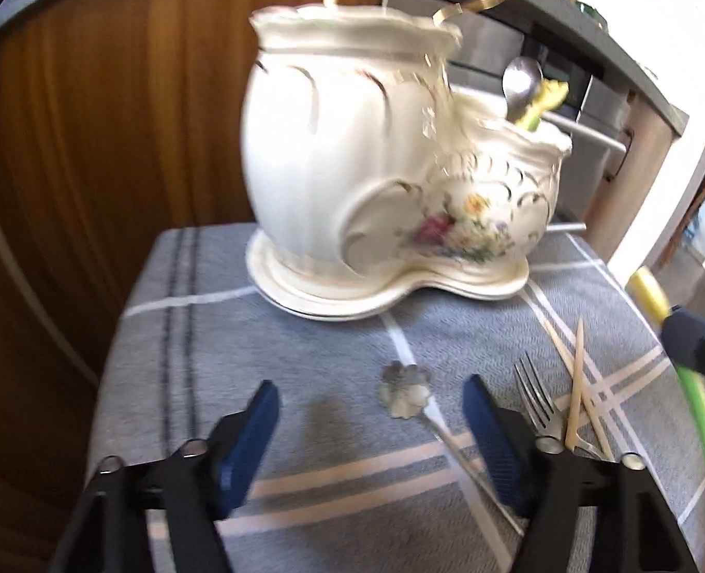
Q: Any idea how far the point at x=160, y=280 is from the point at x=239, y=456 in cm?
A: 16.2
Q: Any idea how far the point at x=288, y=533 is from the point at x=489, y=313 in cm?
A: 17.2
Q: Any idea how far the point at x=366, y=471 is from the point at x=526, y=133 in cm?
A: 16.6
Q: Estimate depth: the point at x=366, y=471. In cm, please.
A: 12.2
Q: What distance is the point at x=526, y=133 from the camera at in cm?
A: 11.5
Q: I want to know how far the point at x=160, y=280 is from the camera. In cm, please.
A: 18.8
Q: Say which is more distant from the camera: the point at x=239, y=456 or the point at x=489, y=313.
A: point at x=489, y=313
